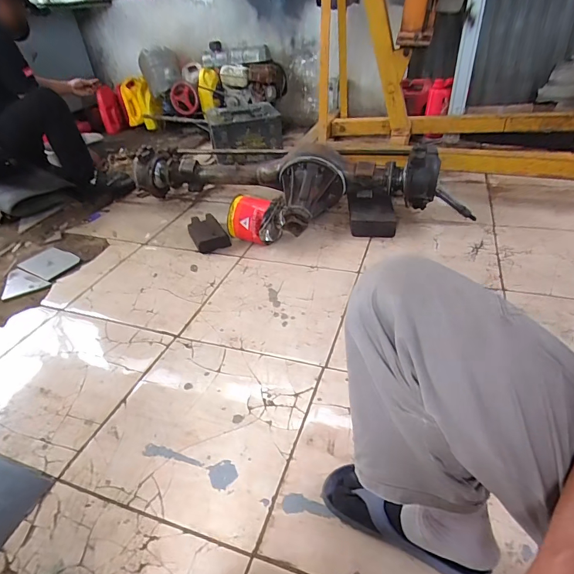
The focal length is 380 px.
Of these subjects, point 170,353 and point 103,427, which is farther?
point 170,353

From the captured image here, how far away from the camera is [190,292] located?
1.19 metres

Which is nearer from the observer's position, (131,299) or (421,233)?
(131,299)

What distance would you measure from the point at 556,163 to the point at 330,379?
1177 millimetres

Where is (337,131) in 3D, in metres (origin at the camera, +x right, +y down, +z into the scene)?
(0.275, -0.849, 2.109)

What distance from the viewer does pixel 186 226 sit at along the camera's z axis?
1.51 meters

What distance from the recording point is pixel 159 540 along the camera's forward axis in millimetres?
628

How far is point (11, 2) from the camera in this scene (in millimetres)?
1321

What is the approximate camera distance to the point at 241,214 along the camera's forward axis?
52.58 inches

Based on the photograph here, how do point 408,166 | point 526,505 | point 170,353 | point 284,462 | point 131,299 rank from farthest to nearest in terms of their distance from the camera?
point 408,166, point 131,299, point 170,353, point 284,462, point 526,505

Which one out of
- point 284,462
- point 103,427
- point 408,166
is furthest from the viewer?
point 408,166

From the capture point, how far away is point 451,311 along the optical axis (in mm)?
359

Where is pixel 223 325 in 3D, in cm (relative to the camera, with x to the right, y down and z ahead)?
(-17.5, 10.6, 106.0)

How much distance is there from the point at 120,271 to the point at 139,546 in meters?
0.88

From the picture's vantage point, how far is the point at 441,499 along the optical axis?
0.48 meters

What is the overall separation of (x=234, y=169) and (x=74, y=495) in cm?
120.7

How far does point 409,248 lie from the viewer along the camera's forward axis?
1328 millimetres

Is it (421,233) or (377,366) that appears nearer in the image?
(377,366)

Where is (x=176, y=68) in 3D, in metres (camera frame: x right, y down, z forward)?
(-0.654, -1.295, 2.299)

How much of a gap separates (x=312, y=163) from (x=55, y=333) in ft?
3.25

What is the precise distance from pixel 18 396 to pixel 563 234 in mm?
1641

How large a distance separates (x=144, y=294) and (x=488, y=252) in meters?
1.10

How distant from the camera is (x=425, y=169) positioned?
135.4 cm
